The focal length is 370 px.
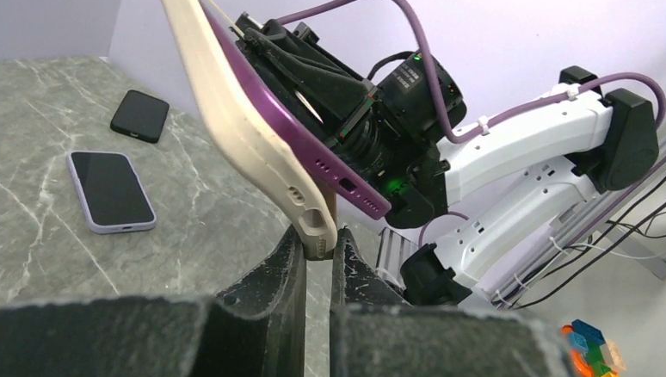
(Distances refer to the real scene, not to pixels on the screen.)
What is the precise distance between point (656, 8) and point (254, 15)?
0.704 metres

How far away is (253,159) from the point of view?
8.5cm

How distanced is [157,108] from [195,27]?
697 millimetres

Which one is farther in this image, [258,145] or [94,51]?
[94,51]

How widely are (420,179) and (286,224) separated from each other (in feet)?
1.177

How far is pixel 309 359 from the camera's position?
0.052 m

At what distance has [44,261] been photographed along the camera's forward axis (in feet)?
1.243

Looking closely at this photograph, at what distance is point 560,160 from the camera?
427mm

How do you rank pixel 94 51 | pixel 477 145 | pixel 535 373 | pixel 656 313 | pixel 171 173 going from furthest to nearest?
pixel 656 313 > pixel 94 51 > pixel 171 173 > pixel 477 145 > pixel 535 373

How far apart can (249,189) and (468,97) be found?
444 millimetres

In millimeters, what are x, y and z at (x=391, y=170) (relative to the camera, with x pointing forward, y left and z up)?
(330, -52, 16)

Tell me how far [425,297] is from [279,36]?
0.383 m

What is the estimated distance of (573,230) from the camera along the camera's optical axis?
0.709 meters

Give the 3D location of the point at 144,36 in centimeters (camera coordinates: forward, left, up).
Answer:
(77.1, 38.9, 31.5)

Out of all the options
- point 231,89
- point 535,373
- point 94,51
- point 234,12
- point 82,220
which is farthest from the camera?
point 94,51

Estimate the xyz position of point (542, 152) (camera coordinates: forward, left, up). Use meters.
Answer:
(0.369, -0.211, 0.036)

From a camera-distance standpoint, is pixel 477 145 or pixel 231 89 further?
pixel 477 145

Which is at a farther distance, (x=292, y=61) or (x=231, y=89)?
(x=292, y=61)

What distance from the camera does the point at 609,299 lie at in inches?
36.81

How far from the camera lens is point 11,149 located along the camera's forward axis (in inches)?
18.49

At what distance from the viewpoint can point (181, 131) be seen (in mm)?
708

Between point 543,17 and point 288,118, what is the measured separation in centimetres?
72.2

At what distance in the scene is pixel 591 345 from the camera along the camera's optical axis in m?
0.786
